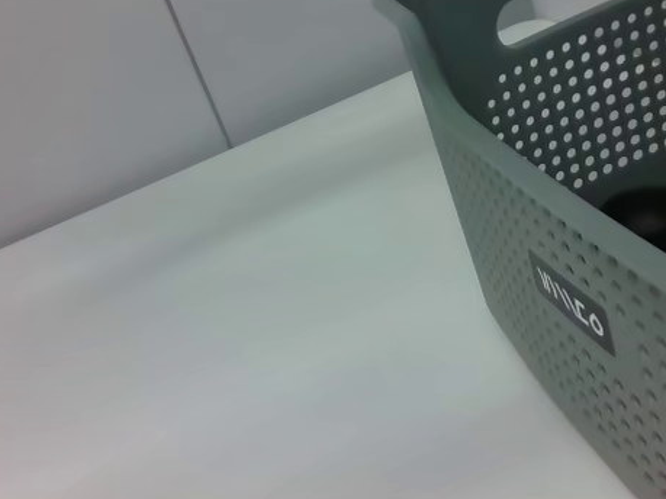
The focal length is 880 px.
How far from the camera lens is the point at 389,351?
0.499 meters

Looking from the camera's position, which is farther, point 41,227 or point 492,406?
point 41,227

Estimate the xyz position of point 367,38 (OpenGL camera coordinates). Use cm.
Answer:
(3.3, 20.2, -83.4)

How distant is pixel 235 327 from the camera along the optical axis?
570 mm

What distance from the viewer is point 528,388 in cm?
44.1

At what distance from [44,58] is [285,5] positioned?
0.705 ft

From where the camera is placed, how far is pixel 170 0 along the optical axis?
0.766 m

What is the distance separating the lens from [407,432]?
0.445m

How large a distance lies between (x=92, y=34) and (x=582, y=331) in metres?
0.565

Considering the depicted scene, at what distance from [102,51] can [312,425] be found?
43.9cm

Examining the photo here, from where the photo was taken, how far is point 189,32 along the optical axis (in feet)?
2.566

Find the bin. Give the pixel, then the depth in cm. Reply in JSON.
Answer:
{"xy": [602, 238], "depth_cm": 26.7}

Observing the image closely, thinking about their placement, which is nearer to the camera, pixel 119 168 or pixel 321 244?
pixel 321 244

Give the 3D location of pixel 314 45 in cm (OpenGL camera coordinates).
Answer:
(-1.8, 19.2, -82.2)

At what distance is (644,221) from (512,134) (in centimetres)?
9.1

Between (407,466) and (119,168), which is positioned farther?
(119,168)

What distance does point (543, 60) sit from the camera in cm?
47.6

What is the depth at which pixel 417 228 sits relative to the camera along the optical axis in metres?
0.593
